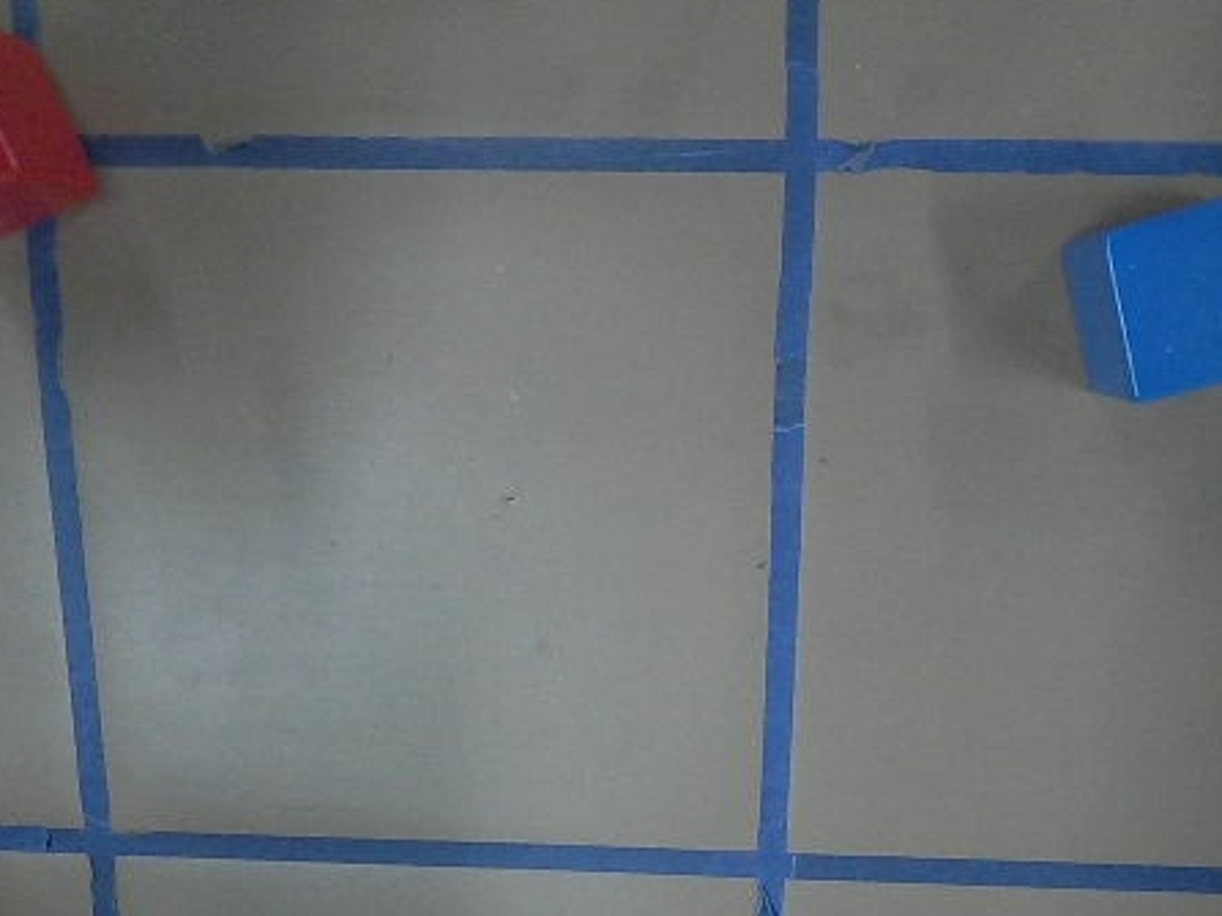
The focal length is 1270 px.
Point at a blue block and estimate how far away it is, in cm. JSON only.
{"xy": [1187, 302], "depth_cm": 35.4}
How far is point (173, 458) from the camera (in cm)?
43.1
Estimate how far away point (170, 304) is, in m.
0.418
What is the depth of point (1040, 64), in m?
0.388
